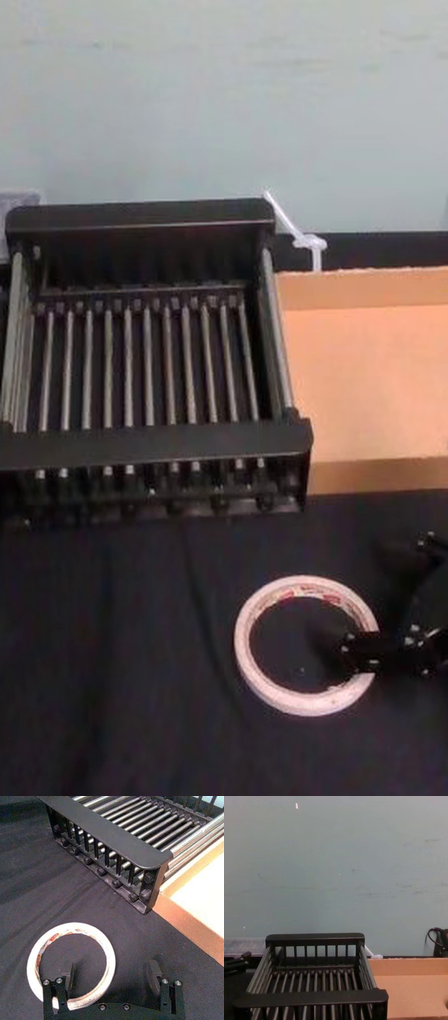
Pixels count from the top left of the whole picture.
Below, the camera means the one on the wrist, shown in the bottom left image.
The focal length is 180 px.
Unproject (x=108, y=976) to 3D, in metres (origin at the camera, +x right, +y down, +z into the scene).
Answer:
(-0.004, 0.068, 0.181)

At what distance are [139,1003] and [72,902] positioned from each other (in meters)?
0.146

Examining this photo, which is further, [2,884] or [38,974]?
[2,884]

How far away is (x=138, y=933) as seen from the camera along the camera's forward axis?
22.0 centimetres

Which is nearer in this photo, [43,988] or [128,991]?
[43,988]

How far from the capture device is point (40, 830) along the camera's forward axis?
0.348 metres

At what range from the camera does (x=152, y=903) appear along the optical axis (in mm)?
223

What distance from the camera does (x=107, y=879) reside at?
0.267m

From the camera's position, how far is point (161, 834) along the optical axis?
31.7 cm

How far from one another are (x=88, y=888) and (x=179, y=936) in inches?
5.32

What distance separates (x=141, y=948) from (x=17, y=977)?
0.139 meters

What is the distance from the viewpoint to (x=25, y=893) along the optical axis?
256 millimetres

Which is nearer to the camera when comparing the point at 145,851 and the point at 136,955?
the point at 145,851

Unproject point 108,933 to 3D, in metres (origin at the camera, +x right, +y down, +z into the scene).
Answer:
(-0.005, 0.031, 0.220)

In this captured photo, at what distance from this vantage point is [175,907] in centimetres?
20.3

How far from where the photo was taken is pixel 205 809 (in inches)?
13.33

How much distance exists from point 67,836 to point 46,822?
9.8 centimetres
